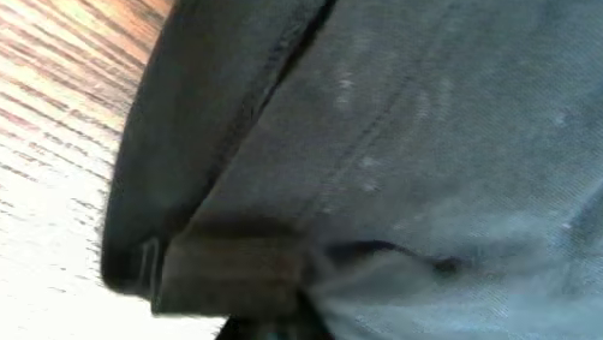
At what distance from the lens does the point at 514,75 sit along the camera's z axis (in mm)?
87

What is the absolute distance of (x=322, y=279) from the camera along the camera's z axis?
0.10m

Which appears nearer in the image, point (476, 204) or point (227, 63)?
point (227, 63)

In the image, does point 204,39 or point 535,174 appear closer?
point 204,39

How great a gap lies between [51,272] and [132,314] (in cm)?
2.2

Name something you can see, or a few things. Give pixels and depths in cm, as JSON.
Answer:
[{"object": "hem", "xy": [242, 267], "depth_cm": 8.7}]

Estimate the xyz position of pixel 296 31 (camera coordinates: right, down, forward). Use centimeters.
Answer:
(-0.1, -2.7, 7.6)

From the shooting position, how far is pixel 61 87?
2.86 inches

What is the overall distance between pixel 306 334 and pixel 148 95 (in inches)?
2.13

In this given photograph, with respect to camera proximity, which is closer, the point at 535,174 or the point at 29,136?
the point at 29,136

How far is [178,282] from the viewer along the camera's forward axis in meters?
0.09

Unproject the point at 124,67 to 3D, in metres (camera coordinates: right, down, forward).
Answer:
(-0.034, -0.020, 0.073)

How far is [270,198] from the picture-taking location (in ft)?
0.29

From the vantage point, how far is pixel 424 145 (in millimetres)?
89

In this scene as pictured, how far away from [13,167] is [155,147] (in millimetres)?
30

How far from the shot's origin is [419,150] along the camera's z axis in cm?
8.9

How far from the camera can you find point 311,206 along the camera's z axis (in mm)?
91

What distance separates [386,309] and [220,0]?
0.273ft
